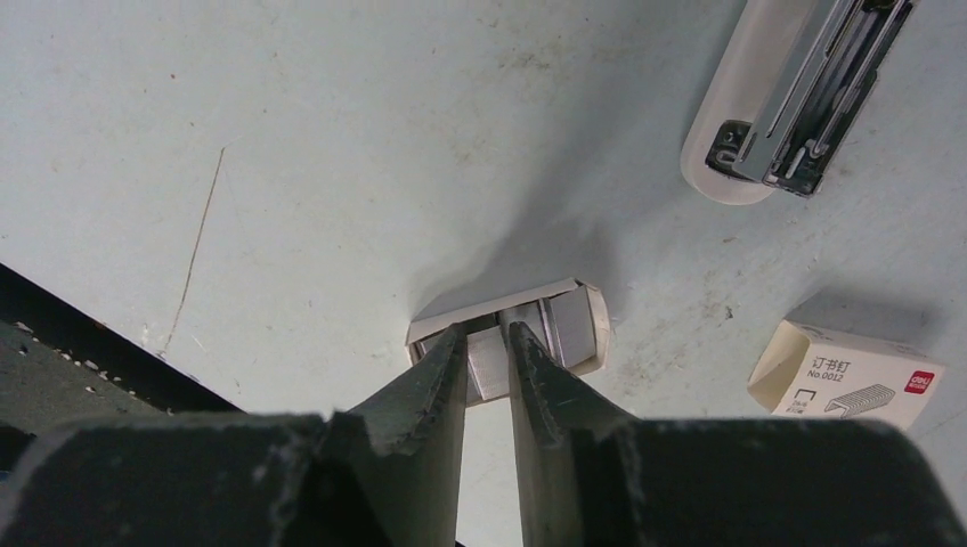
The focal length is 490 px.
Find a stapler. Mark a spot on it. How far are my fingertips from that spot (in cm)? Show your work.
Where the fingertips would meet: pixel (485, 333), depth ≈ 14.9 cm
Stapler: pixel (794, 80), depth ≈ 10.9 cm
Forward = object depth - fingertip depth = 10.9 - 14.9 = -4.0 cm
Right of the fingertips ≈ 6.9 cm
Down from the fingertips ≈ -6.1 cm
Distance = √(forward² + right² + down²) = √((-4.0)² + 6.9² + (-6.1)²) = 10.0 cm
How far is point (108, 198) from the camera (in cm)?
13.6
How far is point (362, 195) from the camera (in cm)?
14.0
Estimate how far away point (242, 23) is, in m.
0.119
